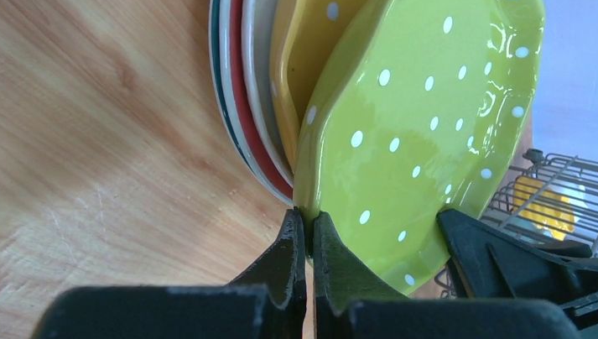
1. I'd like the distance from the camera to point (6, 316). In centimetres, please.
Estimated at 14.8 cm.
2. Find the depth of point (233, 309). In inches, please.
The camera is 1.3 in from point (233, 309).
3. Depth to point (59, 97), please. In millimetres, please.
It's about 142 mm away.
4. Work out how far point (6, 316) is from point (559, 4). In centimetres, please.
Roughly 64.2 cm in a straight line.
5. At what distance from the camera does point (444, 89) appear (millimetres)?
The camera is 197 mm from point (444, 89).
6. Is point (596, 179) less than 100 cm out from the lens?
yes
